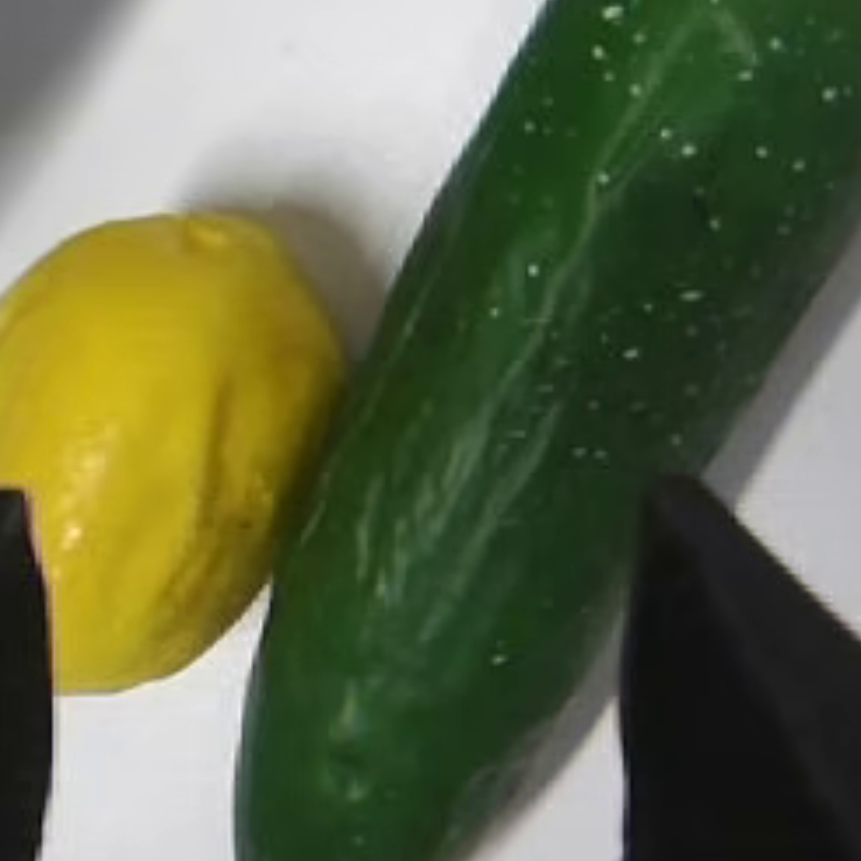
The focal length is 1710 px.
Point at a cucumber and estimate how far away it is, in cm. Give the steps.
Pixel: (624, 306)
Endpoints: (424, 225), (747, 421)
Apparent size = √((747 - 424)² + (421 - 225)²) = 378 px
Physical size ≈ 4.6 cm
Depth = focal length × physical size / apparent size = 1710 × 4.6 / 378 = 20.8 cm
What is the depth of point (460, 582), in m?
0.210
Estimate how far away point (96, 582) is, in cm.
21.9
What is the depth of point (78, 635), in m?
0.223
